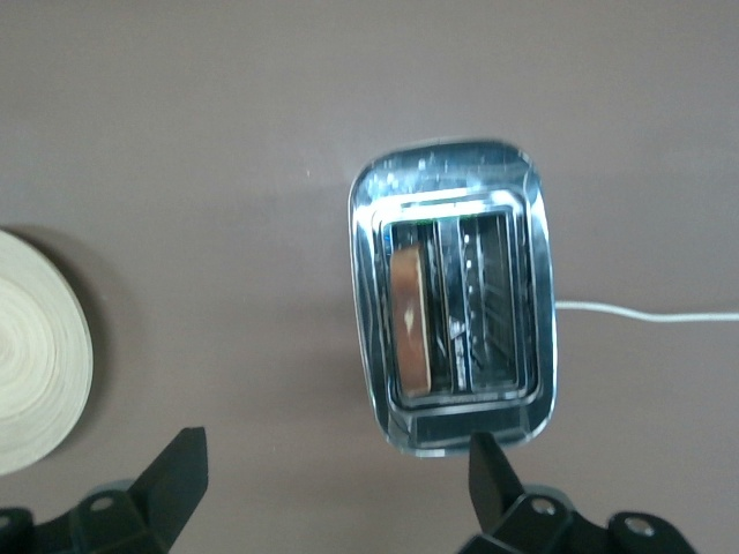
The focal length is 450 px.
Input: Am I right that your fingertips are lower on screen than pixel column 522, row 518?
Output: no
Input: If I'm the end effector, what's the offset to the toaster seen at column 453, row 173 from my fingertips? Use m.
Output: right by 0.074 m; up by 0.118 m; forward by 0.188 m
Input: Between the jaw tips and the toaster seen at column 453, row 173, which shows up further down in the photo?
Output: the jaw tips
